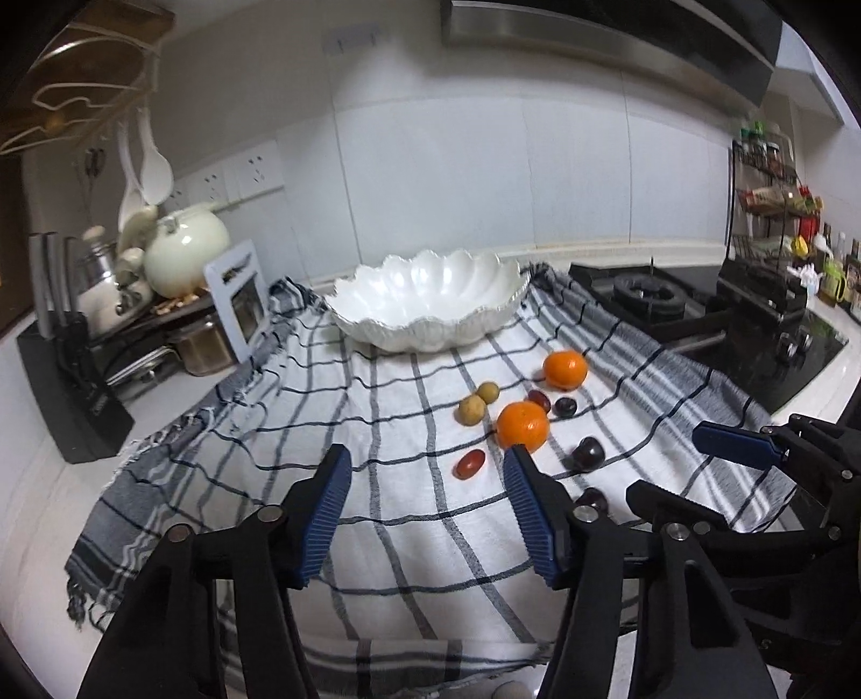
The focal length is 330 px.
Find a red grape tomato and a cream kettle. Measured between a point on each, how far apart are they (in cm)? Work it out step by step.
Red grape tomato: pixel (470, 464), depth ≈ 25.0 cm
Cream kettle: pixel (186, 253), depth ≈ 36.5 cm
Difference across the image ≈ 45.1 cm
Depth difference = 36.5 − 25.0 = 11.5 cm
Distance = √(difference across the image² + depth difference²) = √(45.1² + 11.5²) = 46.5 cm
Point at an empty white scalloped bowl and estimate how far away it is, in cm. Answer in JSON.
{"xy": [425, 307], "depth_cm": 51.7}
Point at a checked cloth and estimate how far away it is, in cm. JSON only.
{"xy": [377, 484], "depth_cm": 25.4}
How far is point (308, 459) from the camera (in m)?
0.285
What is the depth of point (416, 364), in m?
0.395
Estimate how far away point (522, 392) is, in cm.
32.8
